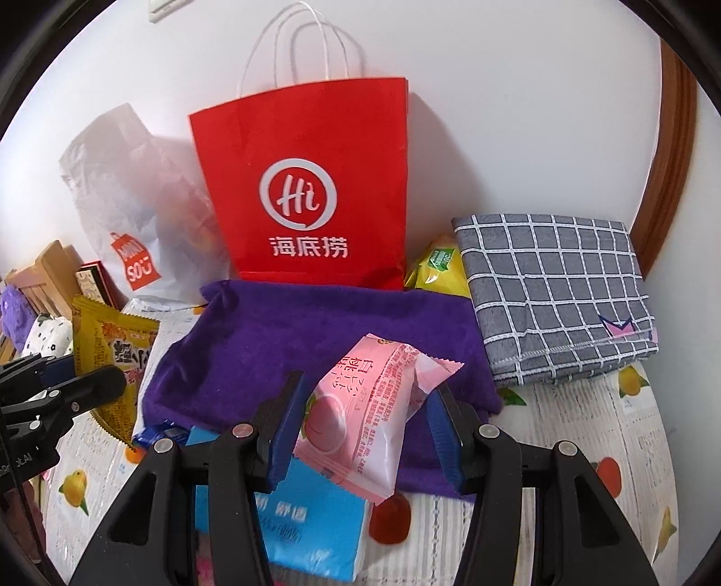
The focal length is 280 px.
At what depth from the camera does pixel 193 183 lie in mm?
313

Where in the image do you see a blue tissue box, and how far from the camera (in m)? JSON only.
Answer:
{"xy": [307, 523], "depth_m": 0.137}

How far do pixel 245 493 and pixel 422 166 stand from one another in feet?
1.254

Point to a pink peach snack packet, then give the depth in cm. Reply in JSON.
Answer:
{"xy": [370, 406], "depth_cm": 9.7}

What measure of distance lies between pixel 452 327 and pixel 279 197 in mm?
235

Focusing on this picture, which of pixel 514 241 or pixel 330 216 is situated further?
pixel 514 241

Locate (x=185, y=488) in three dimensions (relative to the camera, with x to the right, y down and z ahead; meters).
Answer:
(-0.054, 0.054, 0.056)

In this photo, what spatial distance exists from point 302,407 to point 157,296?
14.56 inches

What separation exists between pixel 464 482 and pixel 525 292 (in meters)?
0.297

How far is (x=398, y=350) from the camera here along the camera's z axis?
0.110m

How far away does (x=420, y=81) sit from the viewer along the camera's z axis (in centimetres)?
25.2

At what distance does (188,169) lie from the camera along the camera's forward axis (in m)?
0.337

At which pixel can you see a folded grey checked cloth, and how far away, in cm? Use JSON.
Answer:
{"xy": [554, 289], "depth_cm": 30.3}

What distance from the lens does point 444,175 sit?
1.115ft

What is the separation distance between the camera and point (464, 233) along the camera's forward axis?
0.338 m

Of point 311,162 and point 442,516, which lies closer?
point 442,516

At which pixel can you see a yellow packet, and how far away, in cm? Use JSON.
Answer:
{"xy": [437, 266], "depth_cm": 33.9}

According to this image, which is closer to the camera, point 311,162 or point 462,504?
point 462,504

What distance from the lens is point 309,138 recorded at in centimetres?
21.9

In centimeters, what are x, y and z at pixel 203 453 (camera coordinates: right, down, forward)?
(-5.0, 4.5, 6.6)

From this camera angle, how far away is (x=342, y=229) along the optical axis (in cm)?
28.8
